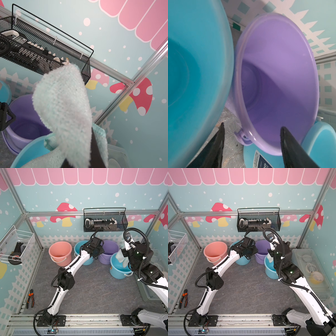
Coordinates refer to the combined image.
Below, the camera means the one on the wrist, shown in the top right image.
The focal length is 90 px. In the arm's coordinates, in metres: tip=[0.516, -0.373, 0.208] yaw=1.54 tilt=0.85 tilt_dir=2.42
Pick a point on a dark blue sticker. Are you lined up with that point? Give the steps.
Dark blue sticker: pixel (262, 159)
Going straight down, the gripper lands at: (246, 131)
Offset right in the picture ≈ 0.084 m
Offset up in the picture ≈ -0.084 m
Picture right, in the arm's axes = (cos(yaw), sin(yaw)) = (cos(1.54), sin(1.54)) = (0.031, 1.000)
Picture up, in the arm's axes = (-sin(yaw), cos(yaw)) = (-1.000, 0.031)
Move = offset right × picture right + offset up × picture up = 0.084 × (0.031, 1.000) + (-0.084) × (-1.000, 0.031) = (0.087, 0.081) m
Goal = tip + move = (0.516, -0.373) + (0.087, 0.081) = (0.603, -0.292) m
Length of the move = √(0.087² + 0.081²) = 0.119 m
Lined up (within 0.02 m)? 0.119 ≥ 0.02, so no
